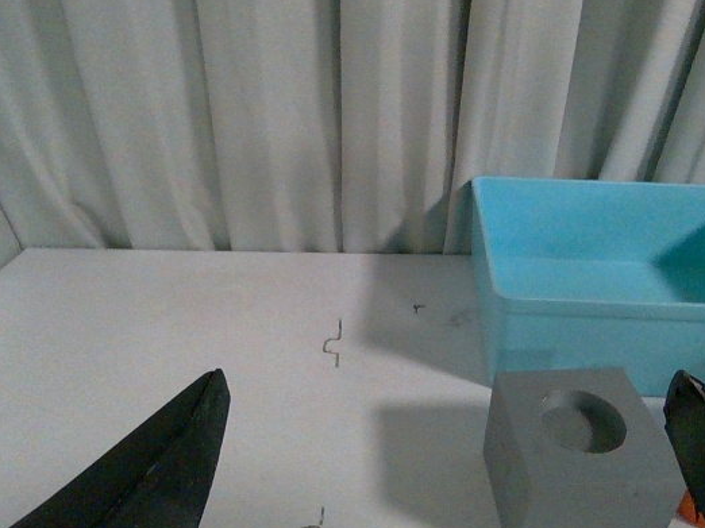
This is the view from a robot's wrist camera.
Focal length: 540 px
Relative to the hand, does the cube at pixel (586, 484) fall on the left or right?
right

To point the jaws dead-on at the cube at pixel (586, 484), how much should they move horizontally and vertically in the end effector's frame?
9.9 cm right and 17.9 cm down

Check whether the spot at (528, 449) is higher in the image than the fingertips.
no

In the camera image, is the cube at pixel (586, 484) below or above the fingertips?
below

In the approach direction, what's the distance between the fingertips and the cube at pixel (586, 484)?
11.4 cm

